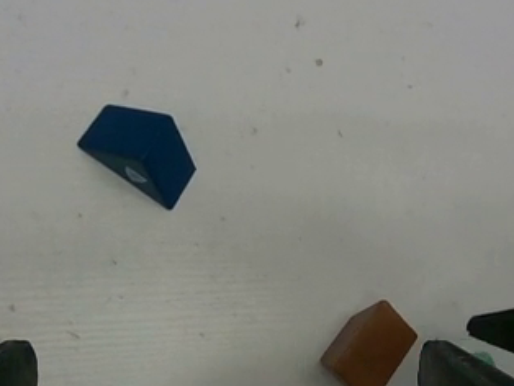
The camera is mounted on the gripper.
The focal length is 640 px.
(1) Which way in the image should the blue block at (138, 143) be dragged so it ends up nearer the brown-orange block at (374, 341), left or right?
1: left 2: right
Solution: 2: right
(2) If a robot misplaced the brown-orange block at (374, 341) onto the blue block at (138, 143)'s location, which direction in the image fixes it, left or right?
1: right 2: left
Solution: 1: right
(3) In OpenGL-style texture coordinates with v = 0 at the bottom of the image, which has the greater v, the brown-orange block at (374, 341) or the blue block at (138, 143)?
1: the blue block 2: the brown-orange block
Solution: 1: the blue block
